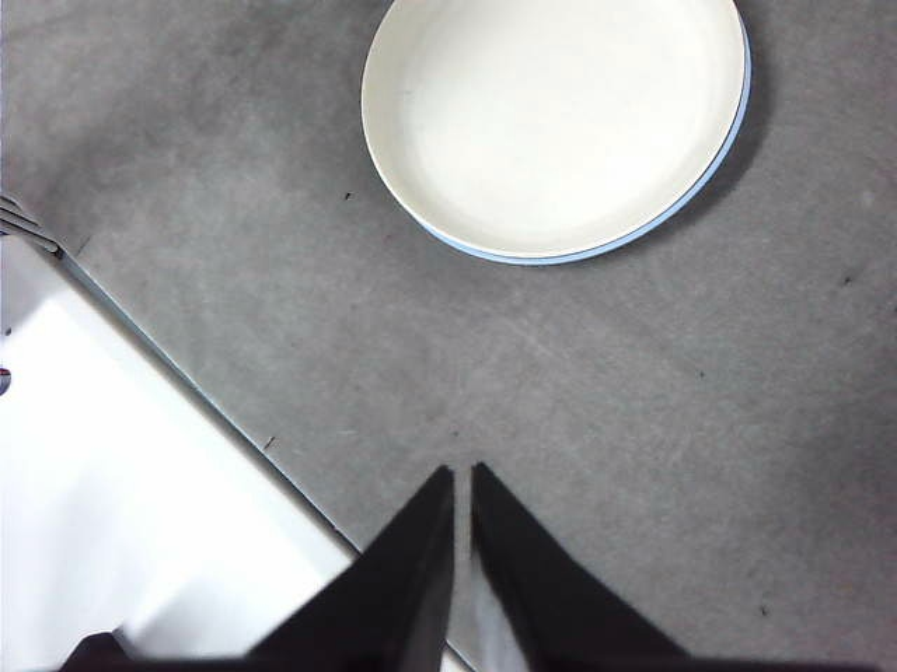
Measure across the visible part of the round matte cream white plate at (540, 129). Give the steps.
Actual size ≈ 19.8 cm
Opposite edges: (365, 132), (736, 132)
Size in pixels = 736 - 365 = 371 px
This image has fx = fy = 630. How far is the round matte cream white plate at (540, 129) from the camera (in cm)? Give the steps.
Depth = focal length * actual size / size in pixels = 630 * 19.8 / 371 = 33.6 cm
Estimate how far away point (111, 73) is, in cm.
49.4
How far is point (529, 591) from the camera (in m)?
0.077
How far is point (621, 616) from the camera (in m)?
0.073
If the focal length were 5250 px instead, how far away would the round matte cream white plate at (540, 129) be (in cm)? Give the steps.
Depth = focal length * actual size / size in pixels = 5250 * 19.8 / 371 = 280.2 cm
